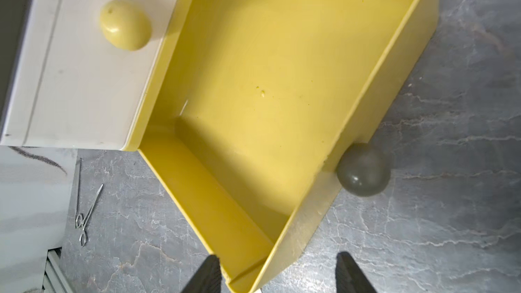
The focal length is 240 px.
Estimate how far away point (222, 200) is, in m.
0.197
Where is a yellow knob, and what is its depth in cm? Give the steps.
Pixel: (124, 20)
Endpoints: (114, 45), (135, 5)
Apparent size = √((135 − 114)² + (45 − 5)²) = 45 px
True size ≈ 2.5 cm
Depth = focal length × true size ÷ apparent size = 240 × 2.5 ÷ 45 = 13.3 cm
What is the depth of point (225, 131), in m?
0.219
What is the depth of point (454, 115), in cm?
13.4
